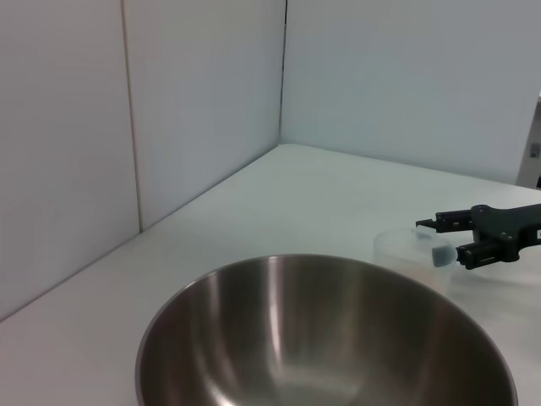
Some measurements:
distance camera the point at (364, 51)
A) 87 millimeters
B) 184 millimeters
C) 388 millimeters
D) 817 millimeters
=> D
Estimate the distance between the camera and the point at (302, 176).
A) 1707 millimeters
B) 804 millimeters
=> B
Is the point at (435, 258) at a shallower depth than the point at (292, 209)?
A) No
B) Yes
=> B
